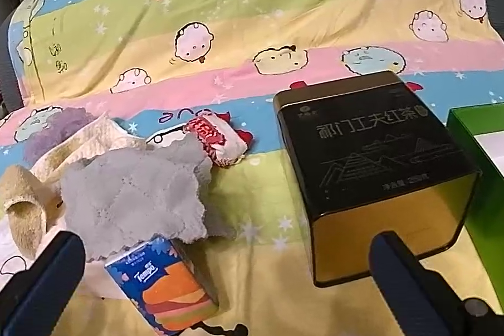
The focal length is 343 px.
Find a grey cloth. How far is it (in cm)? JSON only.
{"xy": [140, 196], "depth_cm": 23.7}
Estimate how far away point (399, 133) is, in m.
0.216
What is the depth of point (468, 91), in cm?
37.9
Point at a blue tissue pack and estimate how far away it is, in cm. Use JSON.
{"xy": [168, 289], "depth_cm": 21.1}
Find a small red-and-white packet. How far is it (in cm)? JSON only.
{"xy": [221, 140], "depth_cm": 34.7}
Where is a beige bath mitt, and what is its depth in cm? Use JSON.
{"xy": [25, 207], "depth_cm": 25.0}
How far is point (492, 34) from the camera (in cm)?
49.7
